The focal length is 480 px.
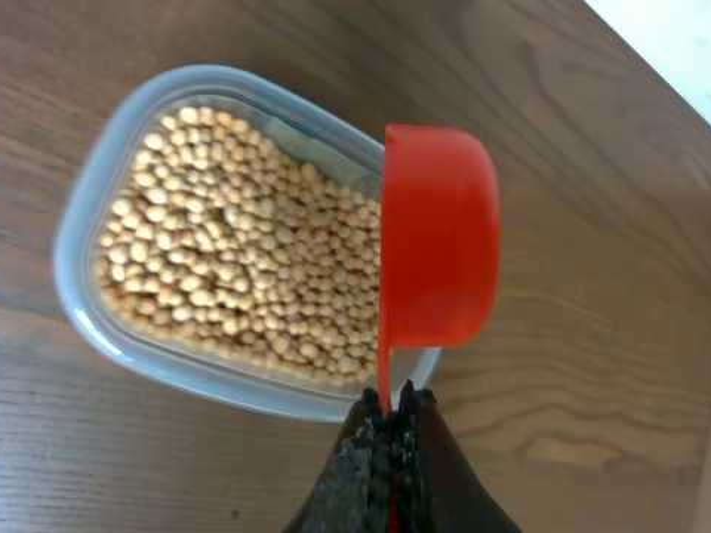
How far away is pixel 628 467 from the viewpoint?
1.398 ft

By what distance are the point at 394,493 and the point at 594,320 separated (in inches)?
15.04

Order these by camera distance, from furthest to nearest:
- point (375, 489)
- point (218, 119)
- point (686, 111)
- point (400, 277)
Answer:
point (686, 111), point (218, 119), point (400, 277), point (375, 489)

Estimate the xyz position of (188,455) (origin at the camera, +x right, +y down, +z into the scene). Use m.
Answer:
(-0.084, 0.095, 0.247)

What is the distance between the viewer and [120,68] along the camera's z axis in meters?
0.224

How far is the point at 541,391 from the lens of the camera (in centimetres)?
36.6

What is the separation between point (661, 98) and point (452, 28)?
0.246 metres

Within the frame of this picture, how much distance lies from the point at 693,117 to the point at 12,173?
1.790 feet

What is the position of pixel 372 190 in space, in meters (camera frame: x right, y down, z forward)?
(0.008, -0.036, 0.227)

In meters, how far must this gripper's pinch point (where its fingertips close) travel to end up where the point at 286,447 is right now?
0.194

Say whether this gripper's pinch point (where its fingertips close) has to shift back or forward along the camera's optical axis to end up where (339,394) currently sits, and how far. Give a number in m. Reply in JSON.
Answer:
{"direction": "forward", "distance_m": 0.124}

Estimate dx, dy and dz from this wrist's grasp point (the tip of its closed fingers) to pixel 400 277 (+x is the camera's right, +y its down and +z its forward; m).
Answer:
(0.005, -0.032, 0.007)

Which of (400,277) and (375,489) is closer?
(375,489)

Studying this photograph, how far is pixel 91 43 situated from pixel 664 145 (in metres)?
0.458

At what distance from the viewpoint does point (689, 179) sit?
0.453m

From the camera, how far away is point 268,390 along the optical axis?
7.87 inches

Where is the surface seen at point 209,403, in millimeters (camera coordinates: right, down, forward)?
(-74, 70, 251)

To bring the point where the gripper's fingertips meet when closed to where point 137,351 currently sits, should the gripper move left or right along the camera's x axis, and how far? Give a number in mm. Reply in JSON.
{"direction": "left", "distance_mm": 81}

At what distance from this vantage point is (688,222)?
45.6 centimetres

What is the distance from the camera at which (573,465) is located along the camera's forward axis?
38.9cm

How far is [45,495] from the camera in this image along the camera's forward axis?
219mm

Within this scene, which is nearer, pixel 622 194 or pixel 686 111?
pixel 622 194

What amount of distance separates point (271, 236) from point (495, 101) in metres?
0.205

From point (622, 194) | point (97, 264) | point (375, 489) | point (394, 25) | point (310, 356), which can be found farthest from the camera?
point (622, 194)

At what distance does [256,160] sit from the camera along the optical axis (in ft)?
0.678

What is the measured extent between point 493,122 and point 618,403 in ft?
0.903

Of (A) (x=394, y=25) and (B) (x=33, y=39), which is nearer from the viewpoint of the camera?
(B) (x=33, y=39)
